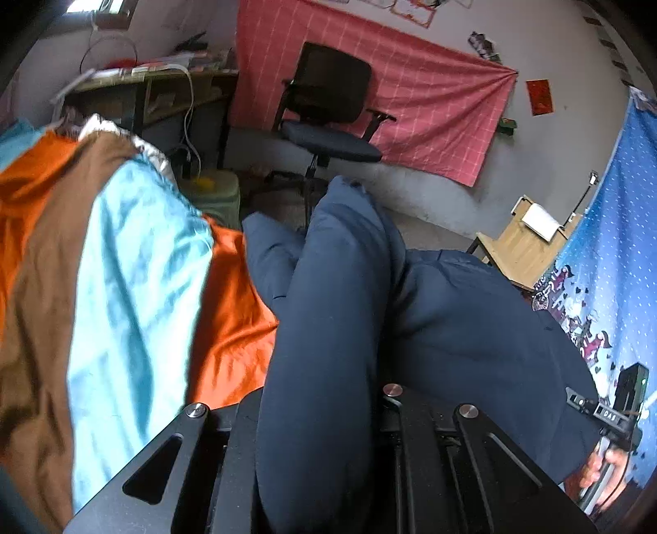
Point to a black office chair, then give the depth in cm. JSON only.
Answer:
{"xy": [329, 111], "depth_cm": 120.5}

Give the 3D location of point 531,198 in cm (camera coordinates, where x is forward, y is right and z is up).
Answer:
(174.1, 193.1, 75.1)

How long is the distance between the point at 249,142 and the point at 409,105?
1.089 meters

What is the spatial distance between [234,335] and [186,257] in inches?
4.61

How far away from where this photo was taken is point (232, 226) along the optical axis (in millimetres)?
819

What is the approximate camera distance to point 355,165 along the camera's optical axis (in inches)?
65.00

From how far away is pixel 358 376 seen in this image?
0.073m

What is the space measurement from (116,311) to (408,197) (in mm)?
1959

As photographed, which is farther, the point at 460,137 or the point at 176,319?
the point at 460,137

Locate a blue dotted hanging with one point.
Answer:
(616, 255)

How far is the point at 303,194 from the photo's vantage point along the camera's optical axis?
1.350 m

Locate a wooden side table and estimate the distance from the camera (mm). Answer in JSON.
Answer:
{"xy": [521, 242], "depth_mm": 1092}

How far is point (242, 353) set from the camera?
0.271 metres

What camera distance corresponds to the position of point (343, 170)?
1674 mm

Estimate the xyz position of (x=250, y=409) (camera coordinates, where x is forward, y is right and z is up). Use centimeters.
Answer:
(7.0, -2.5, -4.2)

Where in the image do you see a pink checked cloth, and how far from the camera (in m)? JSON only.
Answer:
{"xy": [374, 97], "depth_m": 1.271}

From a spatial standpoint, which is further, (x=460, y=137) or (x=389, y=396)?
(x=460, y=137)

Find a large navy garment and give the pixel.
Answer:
(472,329)

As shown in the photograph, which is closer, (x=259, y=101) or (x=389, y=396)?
(x=389, y=396)

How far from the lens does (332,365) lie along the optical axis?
0.072m

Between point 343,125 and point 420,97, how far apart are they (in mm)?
574

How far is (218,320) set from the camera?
0.282 meters
